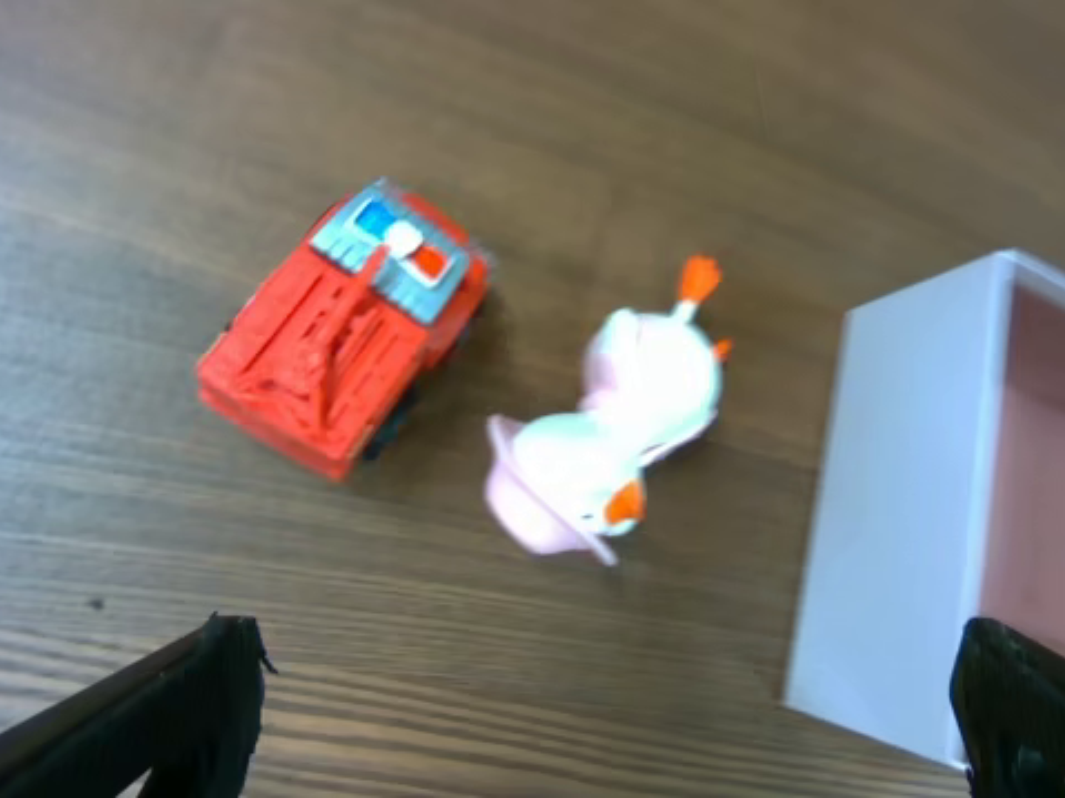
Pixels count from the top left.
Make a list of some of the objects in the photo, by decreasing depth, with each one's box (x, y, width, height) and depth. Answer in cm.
white duck toy: [485, 256, 244, 309]; 24.0 cm
red toy truck: [196, 180, 295, 300]; 19.2 cm

